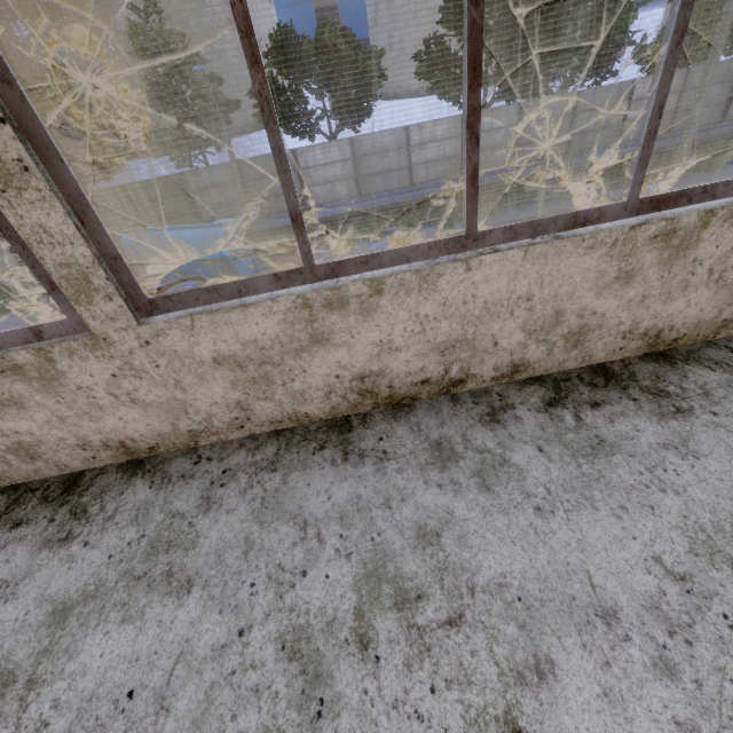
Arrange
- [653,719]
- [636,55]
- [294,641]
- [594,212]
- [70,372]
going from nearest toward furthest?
[653,719], [294,641], [594,212], [70,372], [636,55]

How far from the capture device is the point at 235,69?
69000 millimetres

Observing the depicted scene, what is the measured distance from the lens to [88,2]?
5659 centimetres

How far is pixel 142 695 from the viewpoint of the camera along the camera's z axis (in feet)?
4.09

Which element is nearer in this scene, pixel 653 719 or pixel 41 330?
pixel 653 719

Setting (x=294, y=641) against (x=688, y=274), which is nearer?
(x=294, y=641)

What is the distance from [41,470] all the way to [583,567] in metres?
2.73

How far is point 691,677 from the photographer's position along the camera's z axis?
1.07 metres

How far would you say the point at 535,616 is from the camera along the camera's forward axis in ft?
4.07

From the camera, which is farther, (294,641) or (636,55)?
(636,55)

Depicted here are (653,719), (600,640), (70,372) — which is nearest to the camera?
(653,719)

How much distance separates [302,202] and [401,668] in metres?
19.4

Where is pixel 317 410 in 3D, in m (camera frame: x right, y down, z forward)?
(-0.27, 0.25, 2.06)

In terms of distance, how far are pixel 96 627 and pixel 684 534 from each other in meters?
2.28

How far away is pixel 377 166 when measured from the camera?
63.6 ft

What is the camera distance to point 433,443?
1862 millimetres

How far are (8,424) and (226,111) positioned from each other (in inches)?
1008

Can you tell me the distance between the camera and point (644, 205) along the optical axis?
1607 mm

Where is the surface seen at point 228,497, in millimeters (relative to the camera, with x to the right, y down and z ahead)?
(-681, 647, 1808)

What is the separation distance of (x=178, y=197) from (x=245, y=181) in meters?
3.59

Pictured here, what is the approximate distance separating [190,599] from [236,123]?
89.6 metres

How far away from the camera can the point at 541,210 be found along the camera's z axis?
16828 millimetres

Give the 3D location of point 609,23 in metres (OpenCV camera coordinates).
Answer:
(12.41, -17.49, 18.69)
